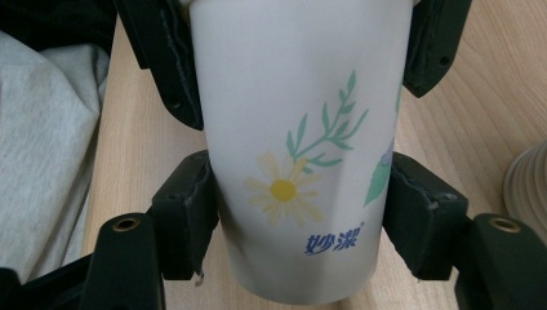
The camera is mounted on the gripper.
<question>How far does the point at (496, 49) lie from the point of view of this shot (centimetres)? Number only.</question>
<answer>17.8</answer>
<question>does the point at (187, 282) exceed 20 centimetres in distance from the camera
Return a boolean.</question>
<answer>false</answer>
<question>Quick one: the point at (330, 187) nearer the lens than the point at (43, 140)? Return a boolean.</question>
<answer>true</answer>
<question>Need the farther of the point at (545, 156) and the point at (490, 129) from the camera.</question>
<answer>point at (490, 129)</answer>
